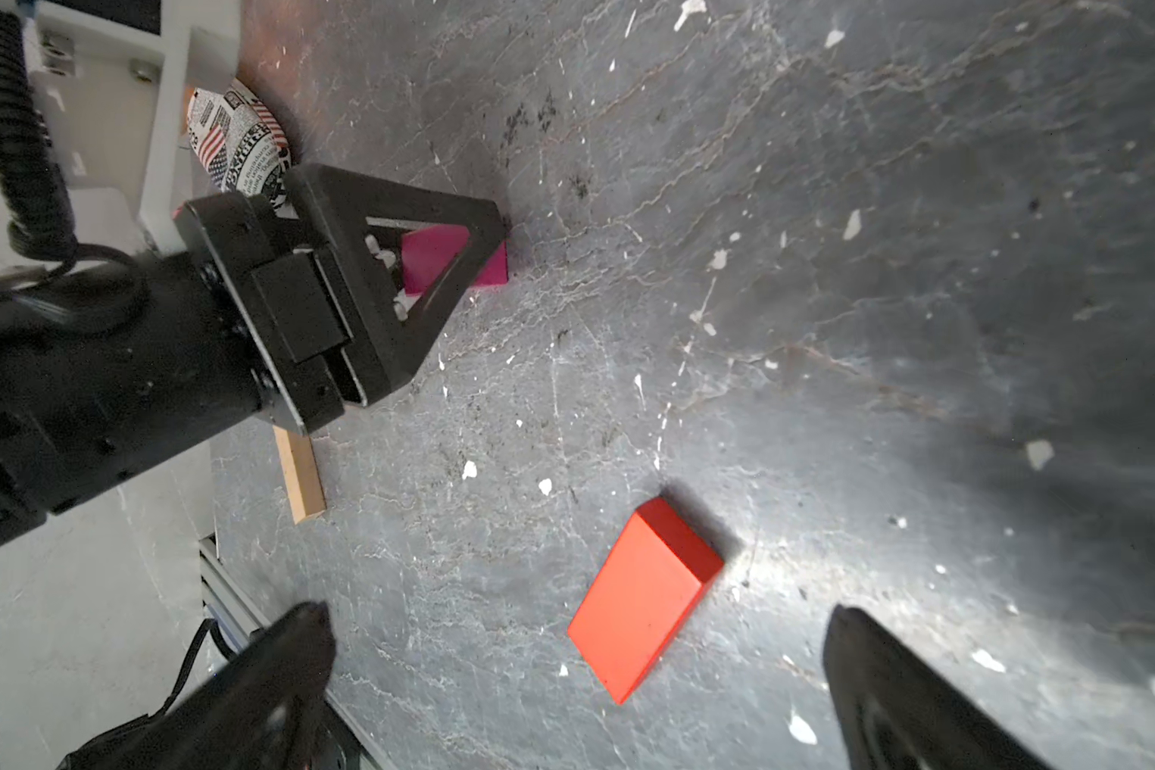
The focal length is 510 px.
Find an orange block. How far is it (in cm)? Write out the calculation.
Position in the image: (660, 569)
Endpoints: (599, 572), (678, 628)
Size in pixels = sqrt((678 - 599)^2 + (628 - 572)^2) = 97 px
Actual size: about 3.0 cm
Depth = focal length * actual size / size in pixels = 510 * 3.0 / 97 = 15.8 cm
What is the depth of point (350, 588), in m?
0.34
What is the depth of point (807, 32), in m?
0.14
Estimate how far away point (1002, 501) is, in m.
0.11
